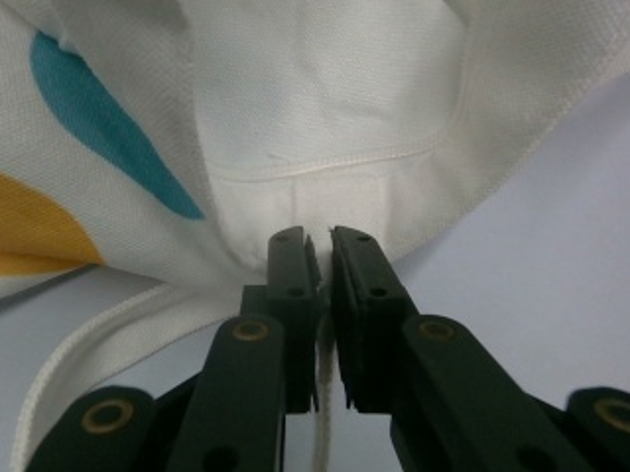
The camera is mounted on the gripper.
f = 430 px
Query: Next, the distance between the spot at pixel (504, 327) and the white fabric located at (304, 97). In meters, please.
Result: ~0.114m
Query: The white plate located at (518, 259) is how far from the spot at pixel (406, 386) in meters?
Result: Not in the image
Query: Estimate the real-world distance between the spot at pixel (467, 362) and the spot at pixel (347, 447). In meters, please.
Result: ~0.088m
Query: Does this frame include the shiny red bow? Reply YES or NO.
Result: NO
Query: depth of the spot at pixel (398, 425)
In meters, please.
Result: ~0.073m
